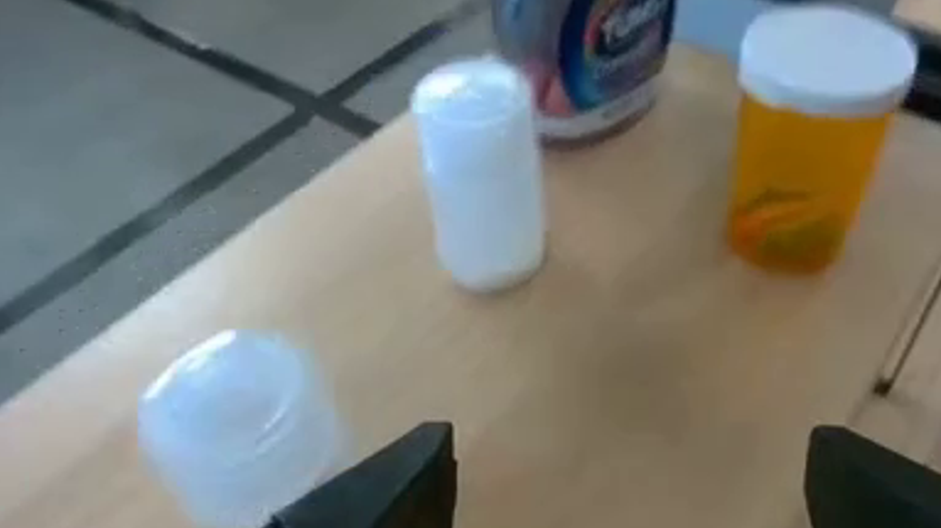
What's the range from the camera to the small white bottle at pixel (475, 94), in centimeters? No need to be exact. about 21 cm
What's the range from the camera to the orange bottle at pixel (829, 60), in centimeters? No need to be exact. about 21 cm
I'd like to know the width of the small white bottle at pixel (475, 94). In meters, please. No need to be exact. about 0.03 m
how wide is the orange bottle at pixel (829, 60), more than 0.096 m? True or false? false
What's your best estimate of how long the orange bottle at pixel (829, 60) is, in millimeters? about 76 mm
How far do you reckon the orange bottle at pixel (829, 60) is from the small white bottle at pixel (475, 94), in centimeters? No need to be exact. about 9 cm
